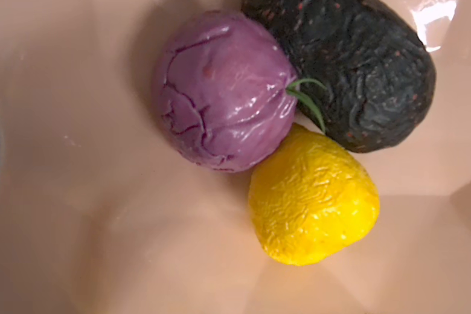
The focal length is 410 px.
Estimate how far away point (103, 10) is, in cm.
15.6
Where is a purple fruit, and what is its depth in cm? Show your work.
Pixel: (224, 73)
Opposite edges: (178, 30), (269, 154)
Apparent span = √((269 − 178)² + (154 − 30)²) = 154 px
Real span ≈ 5.4 cm
Distance = focal length × real span ÷ apparent span = 410 × 5.4 ÷ 154 = 14.4 cm
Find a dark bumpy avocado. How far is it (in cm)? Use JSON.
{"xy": [349, 43], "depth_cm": 15.3}
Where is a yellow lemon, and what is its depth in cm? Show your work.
Pixel: (313, 197)
Opposite edges: (265, 251), (351, 155)
Apparent span = √((351 − 265)² + (251 − 155)²) = 129 px
Real span ≈ 5.0 cm
Distance = focal length × real span ÷ apparent span = 410 × 5.0 ÷ 129 = 15.9 cm
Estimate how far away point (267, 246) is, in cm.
17.0
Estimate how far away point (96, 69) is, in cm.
15.9
